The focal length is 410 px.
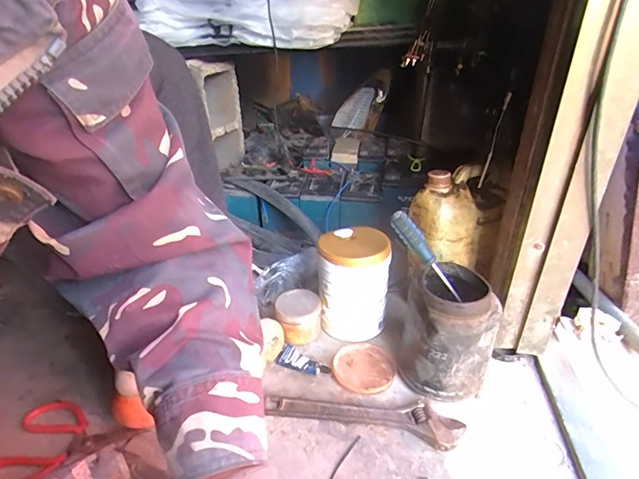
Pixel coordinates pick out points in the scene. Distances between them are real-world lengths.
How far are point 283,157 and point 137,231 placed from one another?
914mm

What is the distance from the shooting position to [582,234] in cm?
54.5

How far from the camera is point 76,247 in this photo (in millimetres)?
284

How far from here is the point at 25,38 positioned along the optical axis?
6.39 inches

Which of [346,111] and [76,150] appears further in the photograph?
[346,111]

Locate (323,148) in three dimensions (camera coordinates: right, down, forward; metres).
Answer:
(0.012, -0.263, 1.183)

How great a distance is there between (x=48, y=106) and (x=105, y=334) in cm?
16.2

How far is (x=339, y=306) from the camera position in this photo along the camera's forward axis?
717 mm

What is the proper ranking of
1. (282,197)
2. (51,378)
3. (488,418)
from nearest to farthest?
1. (488,418)
2. (51,378)
3. (282,197)

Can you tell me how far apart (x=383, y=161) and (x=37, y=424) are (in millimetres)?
923

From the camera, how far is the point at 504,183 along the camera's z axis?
75.4 cm

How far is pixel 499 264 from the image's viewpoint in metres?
0.647

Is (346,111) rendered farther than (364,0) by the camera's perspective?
Yes

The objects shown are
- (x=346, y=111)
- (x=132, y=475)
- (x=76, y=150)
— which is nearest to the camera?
(x=76, y=150)

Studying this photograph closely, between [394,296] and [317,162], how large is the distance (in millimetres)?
473

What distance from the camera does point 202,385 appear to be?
0.264m

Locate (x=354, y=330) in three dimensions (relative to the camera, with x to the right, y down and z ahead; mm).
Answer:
(64, 163, 741)

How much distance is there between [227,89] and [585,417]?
1.160 meters

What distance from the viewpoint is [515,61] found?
841 millimetres

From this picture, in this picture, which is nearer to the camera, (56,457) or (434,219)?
(56,457)

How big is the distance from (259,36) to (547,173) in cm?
77.2

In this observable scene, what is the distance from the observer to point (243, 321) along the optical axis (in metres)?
0.338

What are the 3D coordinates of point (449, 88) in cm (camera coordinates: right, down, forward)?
(32.1, -37.3, 101.3)
